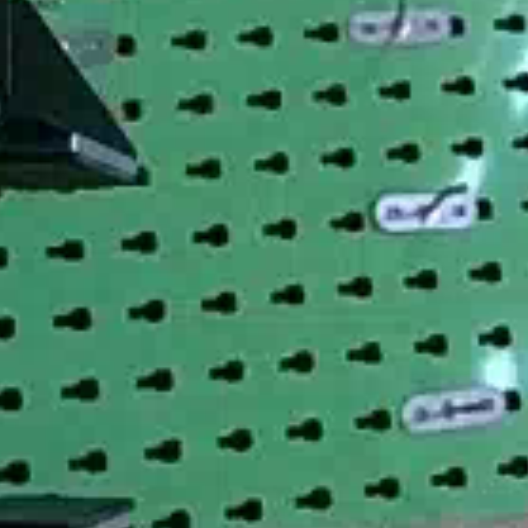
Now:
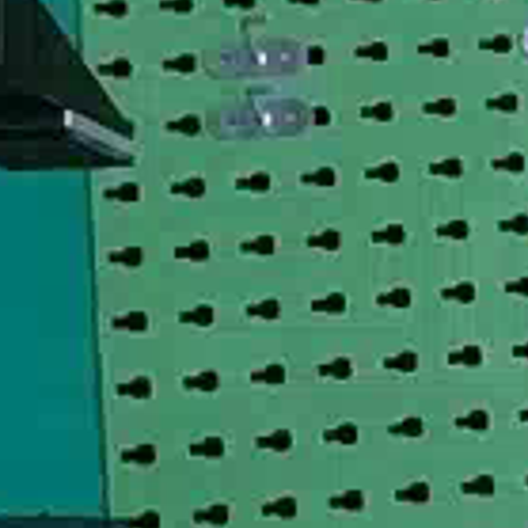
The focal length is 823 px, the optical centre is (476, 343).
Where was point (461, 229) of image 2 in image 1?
[289, 228]
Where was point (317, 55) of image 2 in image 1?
[127, 44]
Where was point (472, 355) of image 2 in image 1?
[305, 361]
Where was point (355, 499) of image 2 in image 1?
[181, 521]
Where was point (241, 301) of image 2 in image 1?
[47, 312]
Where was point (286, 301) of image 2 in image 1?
[99, 310]
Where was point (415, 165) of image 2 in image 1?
[240, 161]
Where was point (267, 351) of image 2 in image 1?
[78, 364]
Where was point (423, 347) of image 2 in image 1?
[251, 354]
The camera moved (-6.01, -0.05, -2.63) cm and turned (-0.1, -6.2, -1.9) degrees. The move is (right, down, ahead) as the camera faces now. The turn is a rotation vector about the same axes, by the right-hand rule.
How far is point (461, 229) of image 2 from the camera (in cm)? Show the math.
Match in image 1: (289, 228)
Lens distortion: small
With the camera's turn undone = (289, 228) rotated by (0.1, 6.2, 1.9) degrees = (385, 224)
Disparity in x = 385 − 461 = -76 px
Pixels from centre = 385 − 476 = -91 px
Depth = (focal length × move right − pixels from centre × move ahead) ÷ disparity = (823 × (-6.01) − (-91) × (-2.63)) ÷ (-76) = (-4946.23 − 239.33) ÷ (-76) = -5185.56 ÷ (-76) = 68.2 cm
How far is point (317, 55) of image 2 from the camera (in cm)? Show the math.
Match in image 1: (127, 44)
Lens distortion: small
With the camera's turn undone = (127, 44) rotated by (0.1, 6.2, 1.9) degrees = (237, 44)
Disparity in x = 237 − 317 = -80 px
Pixels from centre = 237 − 476 = -239 px
Depth = (focal length × move right − pixels from centre × move ahead) ÷ disparity = (823 × (-6.01) − (-239) × (-2.63)) ÷ (-80) = (-4946.23 − 628.57) ÷ (-80) = -5574.8 ÷ (-80) = 69.7 cm
